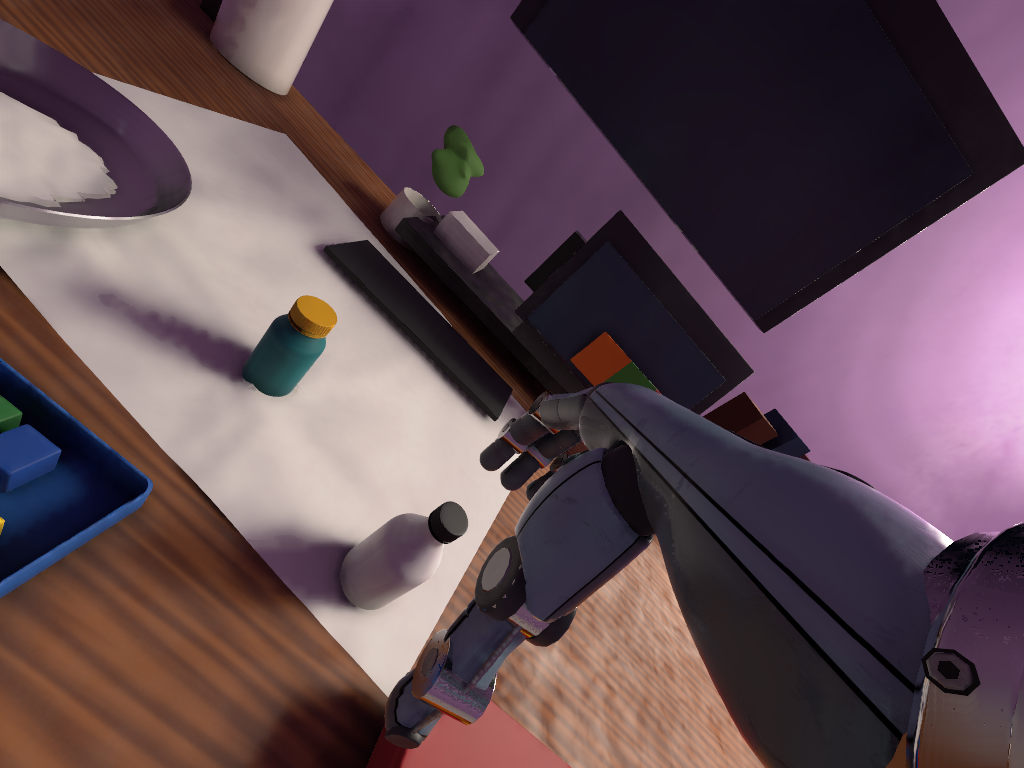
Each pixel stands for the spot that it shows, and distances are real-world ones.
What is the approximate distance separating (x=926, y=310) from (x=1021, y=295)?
0.237 metres

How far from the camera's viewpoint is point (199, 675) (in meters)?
0.276

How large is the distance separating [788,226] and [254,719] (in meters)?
1.064

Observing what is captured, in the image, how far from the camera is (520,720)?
0.428 m

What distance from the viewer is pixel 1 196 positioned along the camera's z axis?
0.356 metres

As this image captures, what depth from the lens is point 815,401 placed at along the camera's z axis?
149.1cm

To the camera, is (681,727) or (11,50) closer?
(11,50)

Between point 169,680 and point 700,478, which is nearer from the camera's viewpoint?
point 700,478

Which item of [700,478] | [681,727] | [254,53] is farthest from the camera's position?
[254,53]

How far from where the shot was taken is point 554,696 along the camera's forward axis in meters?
0.478

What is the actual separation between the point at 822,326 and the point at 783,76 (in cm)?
97.6

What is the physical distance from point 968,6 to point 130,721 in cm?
199.8

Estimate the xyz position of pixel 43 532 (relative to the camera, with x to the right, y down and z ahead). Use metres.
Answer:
(-0.313, 0.099, 0.262)

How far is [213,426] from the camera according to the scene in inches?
14.94

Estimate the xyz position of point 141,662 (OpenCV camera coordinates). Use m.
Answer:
(-0.247, 0.185, 0.261)

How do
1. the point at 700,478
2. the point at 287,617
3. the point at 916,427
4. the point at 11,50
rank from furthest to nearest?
1. the point at 916,427
2. the point at 11,50
3. the point at 287,617
4. the point at 700,478

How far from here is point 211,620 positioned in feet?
0.976

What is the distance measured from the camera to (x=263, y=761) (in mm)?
273

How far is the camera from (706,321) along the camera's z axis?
2.507 ft

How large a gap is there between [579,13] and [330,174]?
0.596 metres

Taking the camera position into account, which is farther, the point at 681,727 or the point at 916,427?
the point at 916,427

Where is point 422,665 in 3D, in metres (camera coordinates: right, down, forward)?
(-0.027, 0.086, 0.119)

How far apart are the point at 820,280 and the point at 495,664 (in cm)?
100.9
